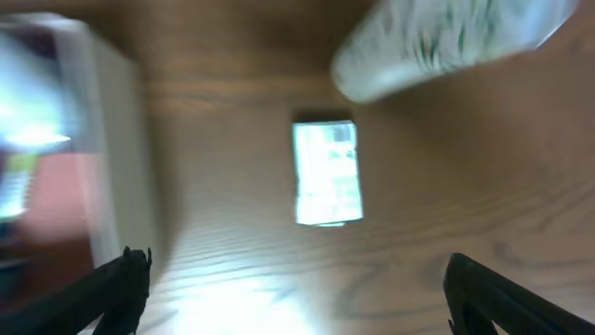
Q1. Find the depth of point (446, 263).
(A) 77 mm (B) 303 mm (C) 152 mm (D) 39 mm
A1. (B) 303 mm

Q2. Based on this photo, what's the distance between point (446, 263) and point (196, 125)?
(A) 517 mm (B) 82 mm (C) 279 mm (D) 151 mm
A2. (C) 279 mm

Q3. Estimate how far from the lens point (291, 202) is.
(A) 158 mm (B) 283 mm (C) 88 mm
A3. (B) 283 mm

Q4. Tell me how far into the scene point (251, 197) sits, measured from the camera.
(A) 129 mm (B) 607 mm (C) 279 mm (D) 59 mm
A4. (C) 279 mm

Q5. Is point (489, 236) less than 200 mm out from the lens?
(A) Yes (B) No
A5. (B) No

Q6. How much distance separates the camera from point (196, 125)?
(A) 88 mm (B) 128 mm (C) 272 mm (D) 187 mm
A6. (C) 272 mm

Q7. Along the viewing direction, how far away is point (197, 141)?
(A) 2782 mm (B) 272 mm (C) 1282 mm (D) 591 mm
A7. (B) 272 mm

